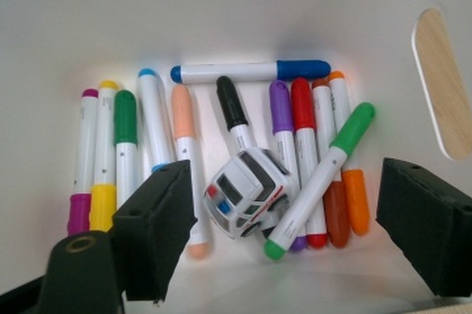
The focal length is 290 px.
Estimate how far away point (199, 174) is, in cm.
22.4
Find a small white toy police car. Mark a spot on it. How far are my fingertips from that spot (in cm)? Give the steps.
Where the fingertips would meet: pixel (284, 173), depth ≈ 11.2 cm
Small white toy police car: pixel (247, 191), depth ≈ 18.0 cm
Forward = object depth − fingertip depth = 18.0 − 11.2 = 6.8 cm
Right of the fingertips ≈ -1.8 cm
Down from the fingertips ≈ 1.5 cm
Straight-line distance = √(forward² + right² + down²) = √(6.8² + (-1.8)² + 1.5²) = 7.2 cm
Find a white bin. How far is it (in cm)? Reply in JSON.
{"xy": [64, 45], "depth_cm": 20.2}
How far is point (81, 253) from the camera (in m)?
0.060
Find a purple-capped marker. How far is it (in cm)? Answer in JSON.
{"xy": [279, 101], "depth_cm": 23.1}
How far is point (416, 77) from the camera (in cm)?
16.5
